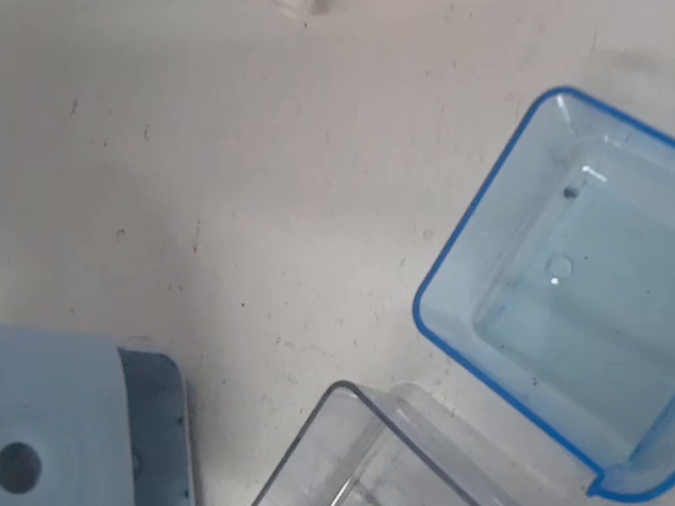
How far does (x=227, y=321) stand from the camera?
6.87 inches

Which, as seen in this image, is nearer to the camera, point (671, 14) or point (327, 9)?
point (671, 14)

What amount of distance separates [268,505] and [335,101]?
0.098 metres

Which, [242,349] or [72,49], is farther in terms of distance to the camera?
[72,49]

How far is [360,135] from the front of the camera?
168mm

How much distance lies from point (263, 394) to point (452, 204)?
0.065m

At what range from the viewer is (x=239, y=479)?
16.4 cm

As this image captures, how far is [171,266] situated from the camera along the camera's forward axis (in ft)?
0.610

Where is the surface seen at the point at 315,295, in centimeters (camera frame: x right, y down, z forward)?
(-0.5, 1.1, 16.5)

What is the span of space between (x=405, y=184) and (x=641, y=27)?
57mm

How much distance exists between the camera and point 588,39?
14.9 cm

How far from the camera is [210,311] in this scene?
0.582 ft

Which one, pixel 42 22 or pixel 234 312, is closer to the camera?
pixel 234 312

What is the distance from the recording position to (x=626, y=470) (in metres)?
0.127

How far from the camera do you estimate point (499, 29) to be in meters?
0.158

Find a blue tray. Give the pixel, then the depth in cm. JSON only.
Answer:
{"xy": [627, 295], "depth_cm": 13.4}

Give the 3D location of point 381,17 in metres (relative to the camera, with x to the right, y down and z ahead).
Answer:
(0.011, -0.053, 0.172)

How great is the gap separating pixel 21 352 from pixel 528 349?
0.360 feet
